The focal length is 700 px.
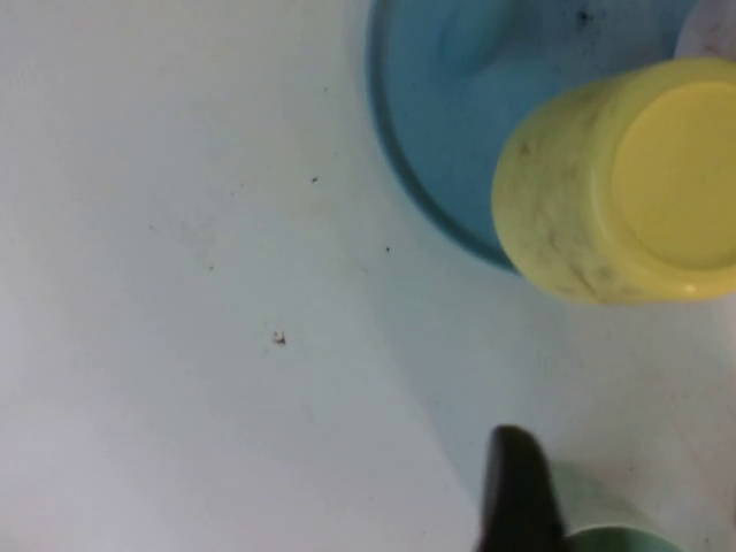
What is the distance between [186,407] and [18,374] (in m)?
0.082

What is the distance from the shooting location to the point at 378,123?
0.317 metres

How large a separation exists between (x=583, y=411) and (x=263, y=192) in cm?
18.2

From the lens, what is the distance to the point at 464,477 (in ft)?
1.096

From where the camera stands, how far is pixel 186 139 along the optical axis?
0.325m

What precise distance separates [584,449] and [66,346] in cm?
25.0

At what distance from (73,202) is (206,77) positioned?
0.086m

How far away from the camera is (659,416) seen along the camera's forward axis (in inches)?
12.95

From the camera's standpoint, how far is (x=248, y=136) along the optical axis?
32.3 cm

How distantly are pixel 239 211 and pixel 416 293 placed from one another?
0.091 meters

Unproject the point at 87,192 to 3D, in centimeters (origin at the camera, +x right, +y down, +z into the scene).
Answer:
(-13.0, -4.6, 32.8)

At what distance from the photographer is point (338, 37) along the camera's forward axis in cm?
32.0

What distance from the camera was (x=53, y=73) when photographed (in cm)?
32.5

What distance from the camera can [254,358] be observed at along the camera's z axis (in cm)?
33.1

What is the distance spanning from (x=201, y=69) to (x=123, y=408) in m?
0.164

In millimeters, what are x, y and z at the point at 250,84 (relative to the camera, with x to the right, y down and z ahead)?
(-53, -95, 322)

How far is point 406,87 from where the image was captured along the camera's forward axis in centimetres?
31.6

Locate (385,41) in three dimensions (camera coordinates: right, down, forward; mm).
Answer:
(9, -112, 315)
